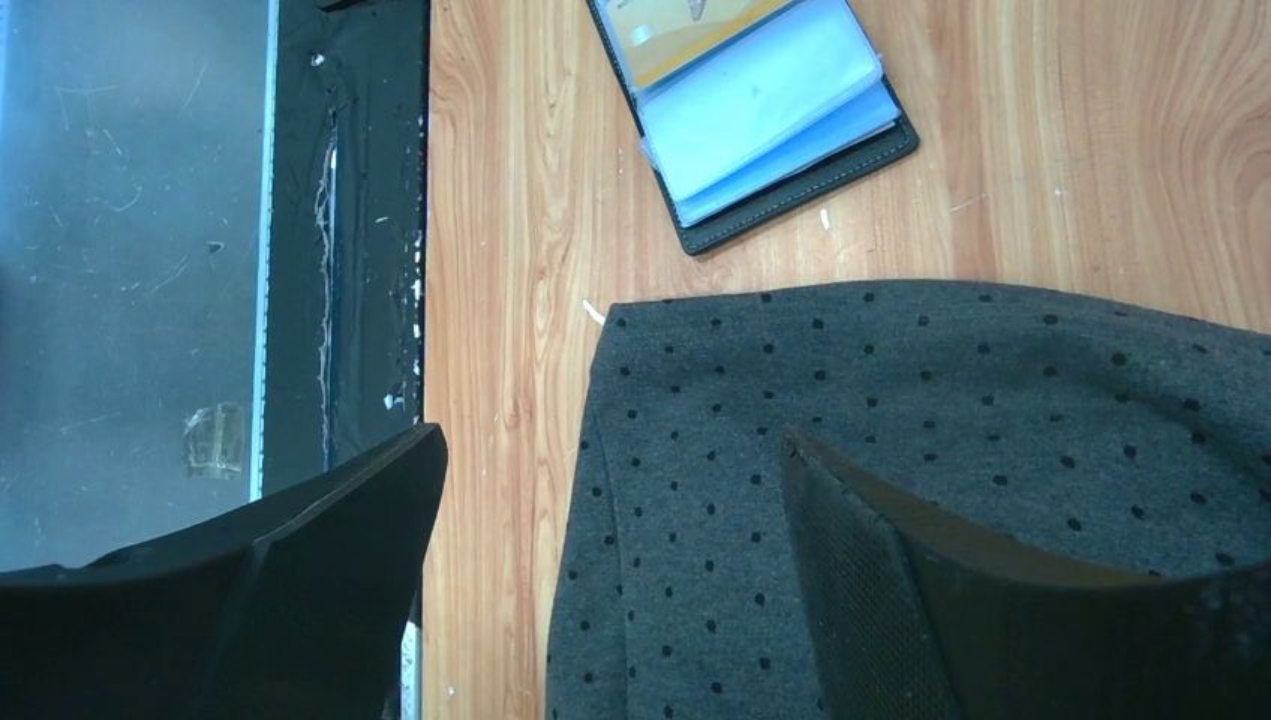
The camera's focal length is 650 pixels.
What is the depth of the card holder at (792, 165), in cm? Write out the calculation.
Real span: about 9.8 cm
Edge pixels: (639, 129), (864, 39)
Span in pixels = sqrt((864 - 639)^2 + (129 - 39)^2) = 242 px
Distance = focal length * real span / span in pixels = 650 * 9.8 / 242 = 26.3 cm
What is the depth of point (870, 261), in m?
0.261
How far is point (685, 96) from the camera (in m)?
0.281
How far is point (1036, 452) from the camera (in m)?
0.210
